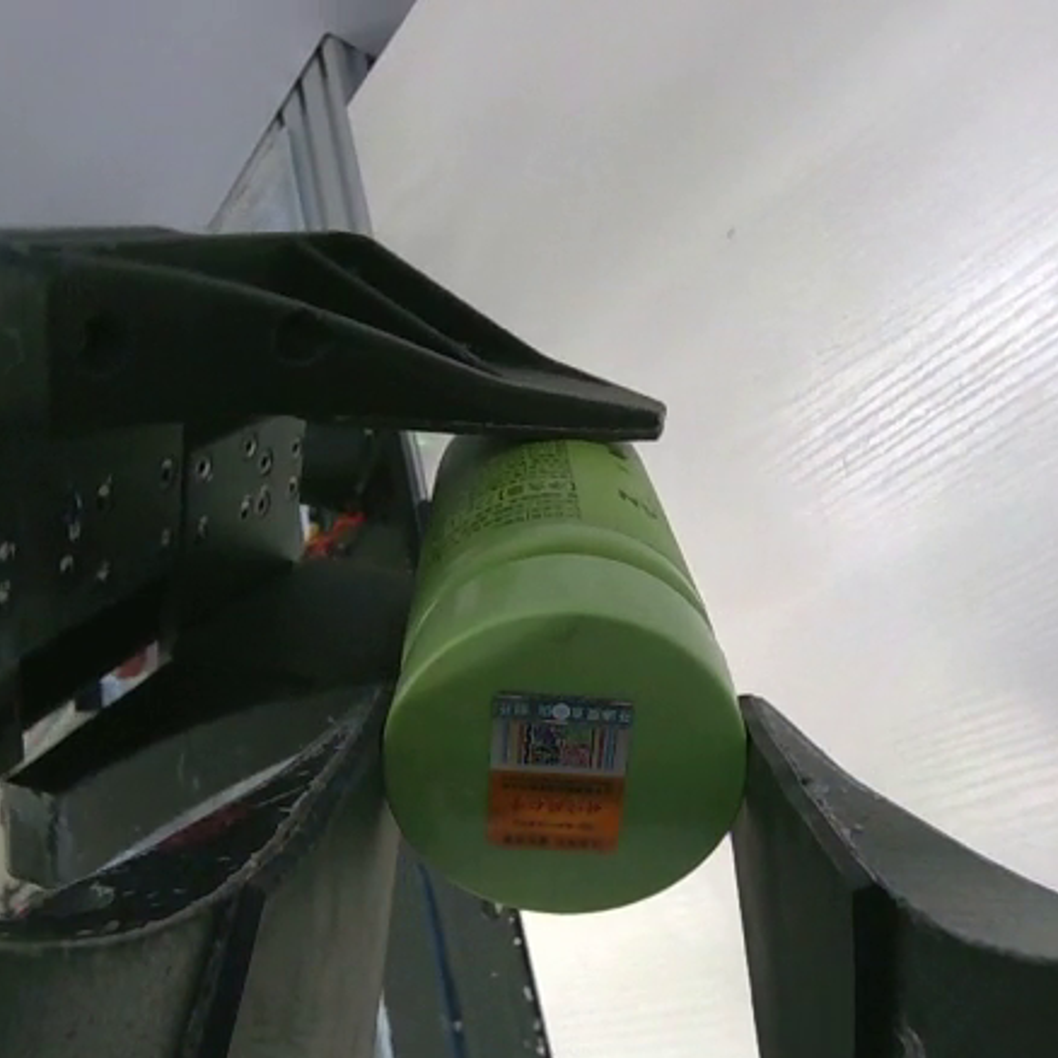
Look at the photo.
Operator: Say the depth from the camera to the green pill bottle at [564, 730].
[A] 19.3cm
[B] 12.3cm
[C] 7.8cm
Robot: [B]
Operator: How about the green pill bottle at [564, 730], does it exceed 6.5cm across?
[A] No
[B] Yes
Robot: [A]
